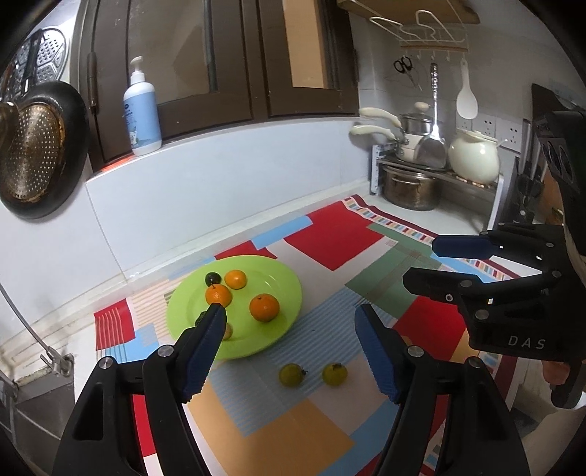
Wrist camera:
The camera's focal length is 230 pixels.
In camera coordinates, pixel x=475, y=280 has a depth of 8.8 centimeters.
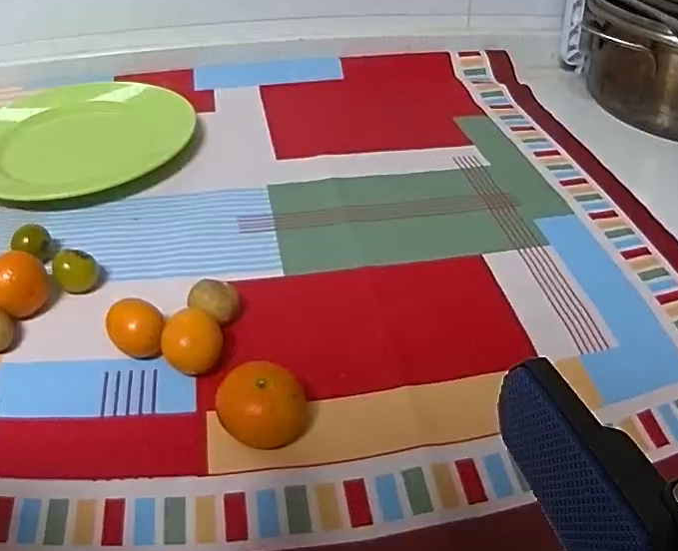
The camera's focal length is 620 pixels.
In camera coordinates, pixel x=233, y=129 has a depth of 53.3 centimeters.
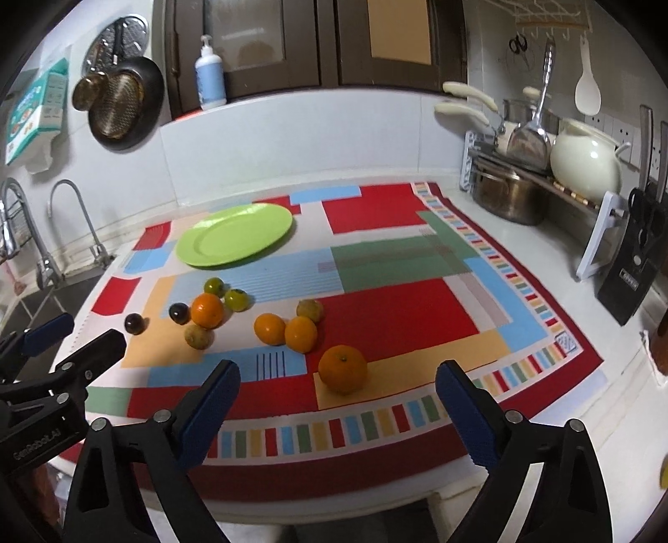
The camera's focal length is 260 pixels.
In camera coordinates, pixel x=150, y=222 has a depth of 49.3 centimeters.
